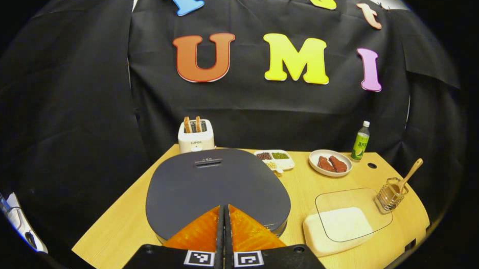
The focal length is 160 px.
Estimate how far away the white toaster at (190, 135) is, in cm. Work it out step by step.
Actual size ≈ 12.2 cm
Endpoints: (178, 137), (212, 133)
Apparent size = sqrt((212 - 178)^2 + (137 - 133)^2) = 34 px
Depth = focal length * actual size / apparent size = 160 * 12.2 / 34 = 57.4 cm
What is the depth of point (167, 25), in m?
0.63
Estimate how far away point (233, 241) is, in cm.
8.3
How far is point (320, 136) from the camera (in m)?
0.77
